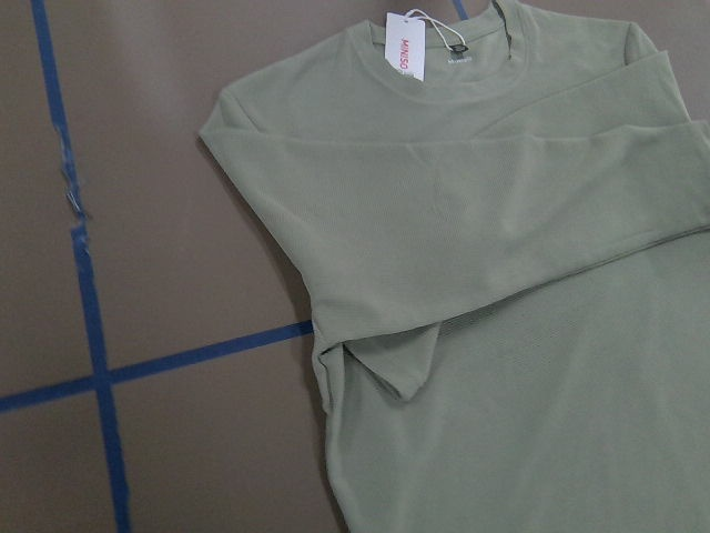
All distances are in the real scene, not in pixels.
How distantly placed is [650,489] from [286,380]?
0.968 feet

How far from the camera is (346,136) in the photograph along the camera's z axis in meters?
0.449

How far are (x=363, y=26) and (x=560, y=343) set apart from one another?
0.345 metres

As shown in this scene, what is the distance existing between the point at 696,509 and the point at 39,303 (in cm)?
50.9

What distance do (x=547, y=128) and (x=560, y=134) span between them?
1.6 cm

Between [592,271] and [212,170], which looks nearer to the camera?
[212,170]

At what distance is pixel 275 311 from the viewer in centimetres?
38.0

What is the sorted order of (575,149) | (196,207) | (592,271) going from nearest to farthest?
1. (196,207)
2. (592,271)
3. (575,149)

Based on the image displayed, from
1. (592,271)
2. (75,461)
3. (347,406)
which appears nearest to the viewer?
(75,461)

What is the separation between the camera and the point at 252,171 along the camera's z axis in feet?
1.338

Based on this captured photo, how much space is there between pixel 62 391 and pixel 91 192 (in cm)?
14.3

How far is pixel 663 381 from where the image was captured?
1.437 feet

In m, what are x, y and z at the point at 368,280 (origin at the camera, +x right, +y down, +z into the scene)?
(0.010, 0.008, 0.395)

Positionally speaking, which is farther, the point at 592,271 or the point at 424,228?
the point at 592,271

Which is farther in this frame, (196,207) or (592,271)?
(592,271)

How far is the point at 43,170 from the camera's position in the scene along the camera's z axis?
1.224 feet

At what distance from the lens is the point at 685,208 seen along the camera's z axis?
51.7 centimetres

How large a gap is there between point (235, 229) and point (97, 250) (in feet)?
0.319

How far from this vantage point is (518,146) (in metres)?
0.480

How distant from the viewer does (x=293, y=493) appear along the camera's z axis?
33.8 cm

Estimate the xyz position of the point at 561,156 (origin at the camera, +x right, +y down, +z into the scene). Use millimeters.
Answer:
(200, -110, 500)

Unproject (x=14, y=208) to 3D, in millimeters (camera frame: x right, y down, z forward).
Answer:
(-237, -43, 358)

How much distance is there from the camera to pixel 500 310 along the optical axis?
1.391 ft
